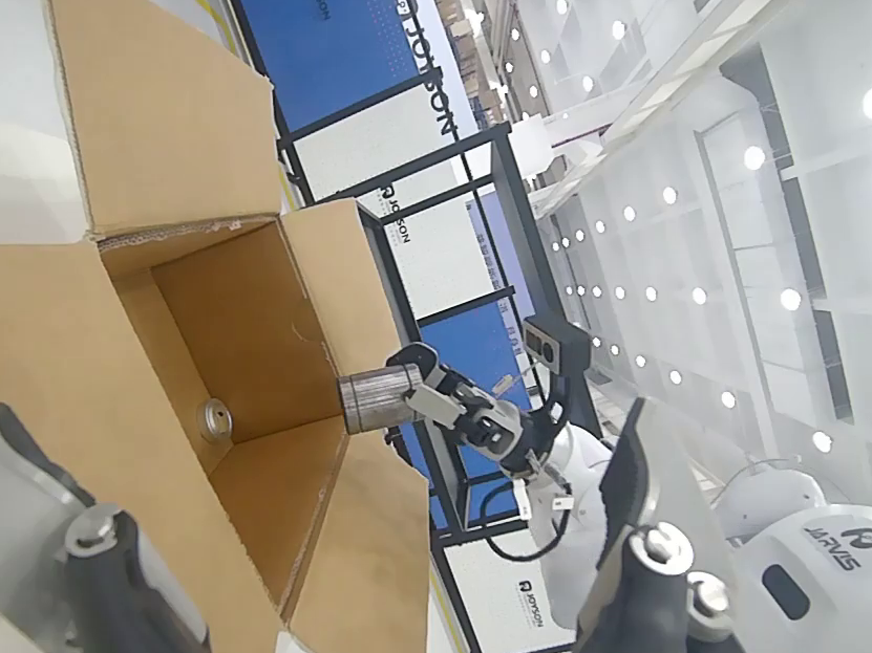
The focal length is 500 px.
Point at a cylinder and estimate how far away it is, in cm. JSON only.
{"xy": [367, 397], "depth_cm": 41.5}
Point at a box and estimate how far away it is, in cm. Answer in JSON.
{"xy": [170, 348], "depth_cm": 52.6}
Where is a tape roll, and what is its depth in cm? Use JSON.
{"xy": [214, 421], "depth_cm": 55.0}
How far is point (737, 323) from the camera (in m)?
4.792
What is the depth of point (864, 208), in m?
3.511
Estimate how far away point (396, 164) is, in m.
2.992
